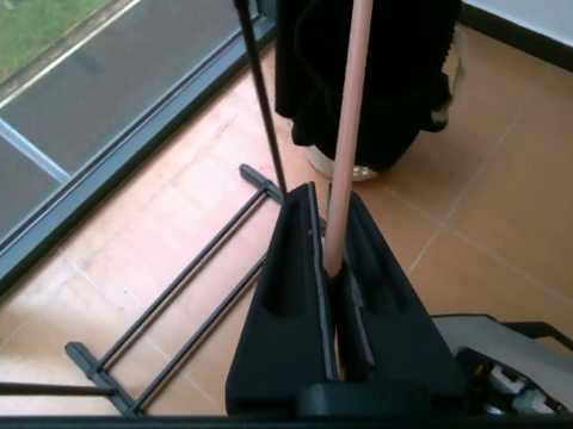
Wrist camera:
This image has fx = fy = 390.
more distant of the spot at (x=152, y=160) / the spot at (x=61, y=37)	the spot at (x=152, y=160)
more distant of the spot at (x=106, y=262) / the spot at (x=197, y=385)	the spot at (x=106, y=262)
the spot at (x=147, y=272) z-depth	4.0 feet
3D distance between the spot at (x=197, y=385) and the spot at (x=66, y=290)	1.7 feet
camera range to the spot at (x=66, y=290)	4.0 feet
d(the spot at (x=162, y=168), the spot at (x=61, y=37))	1.6 feet
range to the spot at (x=162, y=168)	4.5 feet
